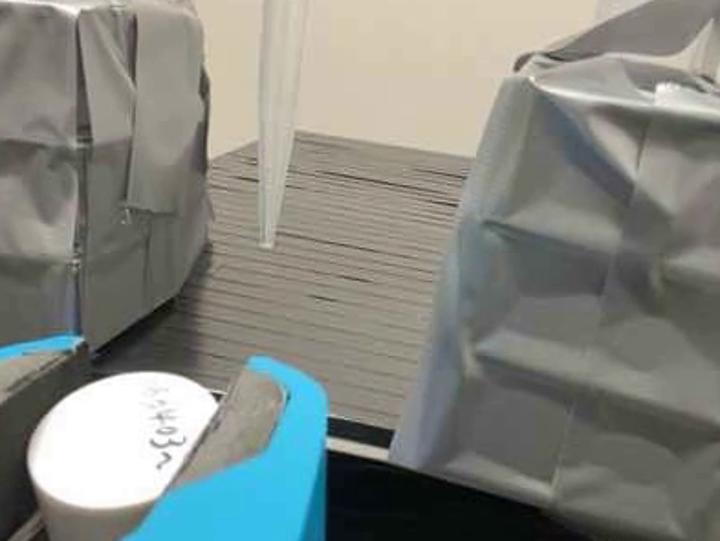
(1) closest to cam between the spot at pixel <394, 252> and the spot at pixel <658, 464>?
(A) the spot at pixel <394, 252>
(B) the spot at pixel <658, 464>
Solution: B
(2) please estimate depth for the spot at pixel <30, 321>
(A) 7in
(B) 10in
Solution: B
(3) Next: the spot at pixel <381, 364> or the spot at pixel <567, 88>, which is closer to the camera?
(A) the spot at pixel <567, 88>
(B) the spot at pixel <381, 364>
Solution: A
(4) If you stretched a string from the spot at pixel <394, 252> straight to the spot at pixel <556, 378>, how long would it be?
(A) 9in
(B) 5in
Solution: A
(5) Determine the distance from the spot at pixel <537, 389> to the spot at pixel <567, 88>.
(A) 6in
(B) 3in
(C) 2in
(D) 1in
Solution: B
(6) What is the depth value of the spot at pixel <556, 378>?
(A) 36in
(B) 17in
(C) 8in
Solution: C
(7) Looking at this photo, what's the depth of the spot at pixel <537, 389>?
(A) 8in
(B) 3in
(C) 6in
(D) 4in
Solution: A
